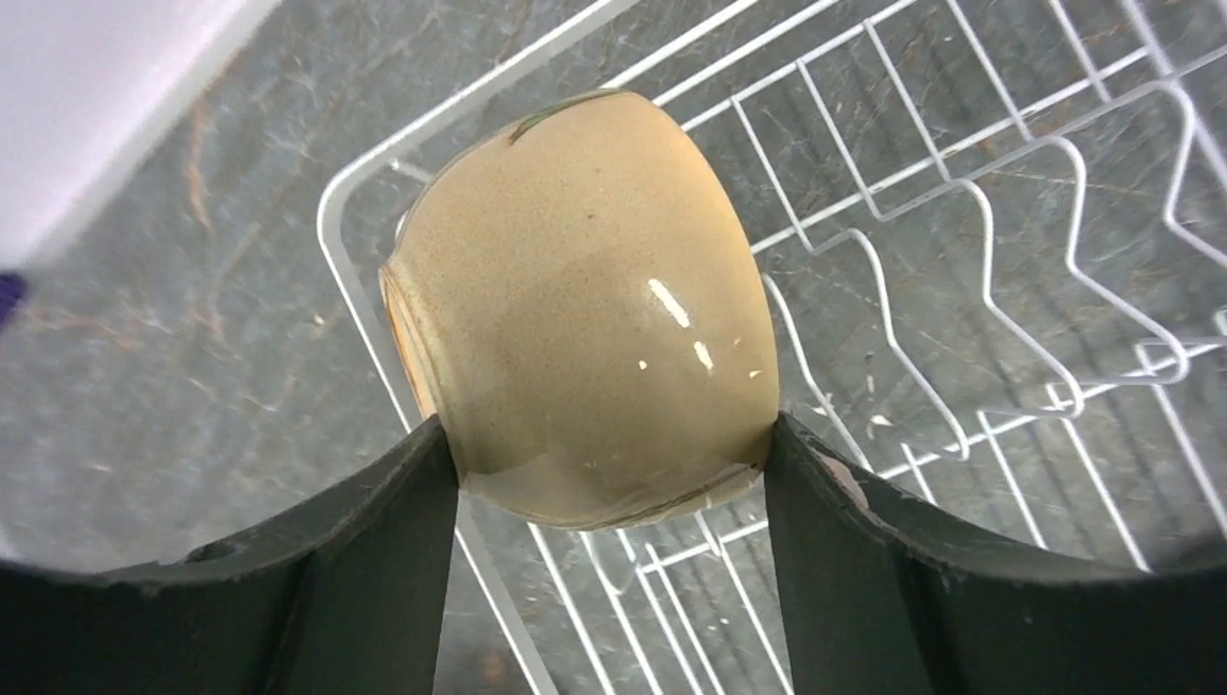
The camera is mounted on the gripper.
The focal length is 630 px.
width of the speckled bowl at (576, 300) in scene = 7.7cm
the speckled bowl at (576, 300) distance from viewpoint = 12.1cm
